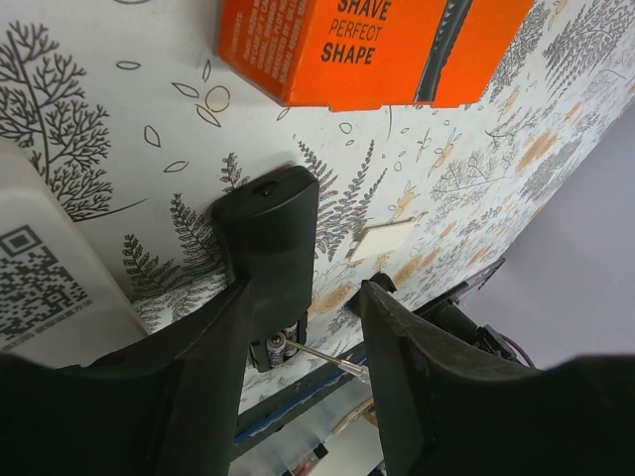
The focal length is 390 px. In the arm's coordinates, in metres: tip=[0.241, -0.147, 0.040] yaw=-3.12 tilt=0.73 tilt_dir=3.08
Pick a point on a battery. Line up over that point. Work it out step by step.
Battery: at (276, 344)
Spot straight below the gripper: (285, 267)
Gap right in the picture ≈ -0.009 m
Gap up in the picture ≈ -0.072 m
Picture right, in the arm's axes = (cos(yaw), sin(yaw)) = (cos(-3.12), sin(-3.12)) = (-1.000, -0.022)
Picture up, in the arm's axes = (-sin(yaw), cos(yaw)) = (0.022, -1.000)
Move = gap right × picture right + gap up × picture up = -0.009 × (-1.000, -0.022) + (-0.072) × (0.022, -1.000) = (0.007, 0.072) m
Target = tip + move = (0.241, -0.147) + (0.007, 0.072) = (0.248, -0.075) m
Distance to move = √(0.007² + 0.072²) = 0.072 m
Lined up already (within 0.02 m)? 0.072 ≥ 0.02, so no
